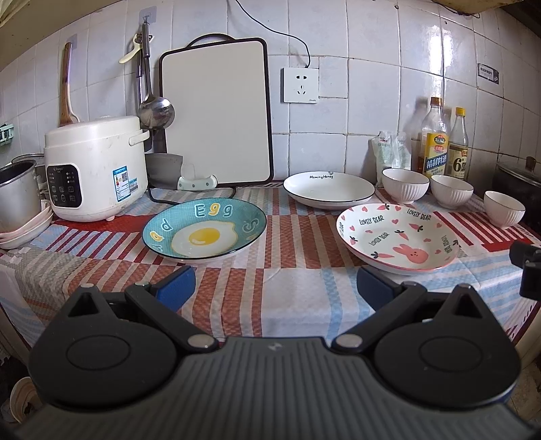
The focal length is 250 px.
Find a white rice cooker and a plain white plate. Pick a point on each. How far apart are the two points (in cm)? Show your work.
White rice cooker: pixel (94, 162), depth ≈ 38.2 cm
Plain white plate: pixel (324, 190), depth ≈ 57.8 cm
Difference across the image ≈ 45.4 cm
Depth difference = 57.8 - 38.2 = 19.6 cm
Distance = √(difference across the image² + depth difference²) = √(45.4² + 19.6²) = 49.5 cm
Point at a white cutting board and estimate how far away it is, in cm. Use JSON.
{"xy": [215, 84], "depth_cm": 53.7}
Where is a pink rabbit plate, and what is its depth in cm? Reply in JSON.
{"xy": [402, 240], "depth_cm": 36.3}
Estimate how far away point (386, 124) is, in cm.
59.6
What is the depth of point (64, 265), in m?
0.304
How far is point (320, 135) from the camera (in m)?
0.615
